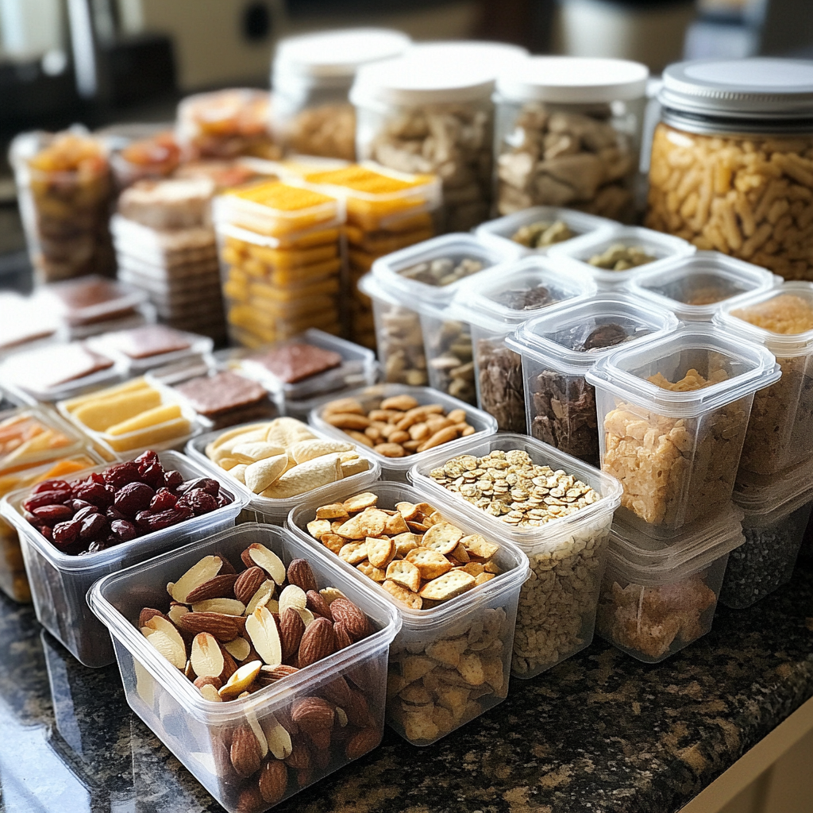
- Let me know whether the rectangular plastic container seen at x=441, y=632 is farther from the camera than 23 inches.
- yep
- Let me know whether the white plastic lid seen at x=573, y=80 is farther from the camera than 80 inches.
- nope
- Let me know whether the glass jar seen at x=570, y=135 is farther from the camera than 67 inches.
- nope
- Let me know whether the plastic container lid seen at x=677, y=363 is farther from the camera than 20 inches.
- yep
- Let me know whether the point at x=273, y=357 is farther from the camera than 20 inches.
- yep
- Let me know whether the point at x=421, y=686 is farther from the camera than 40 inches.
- nope
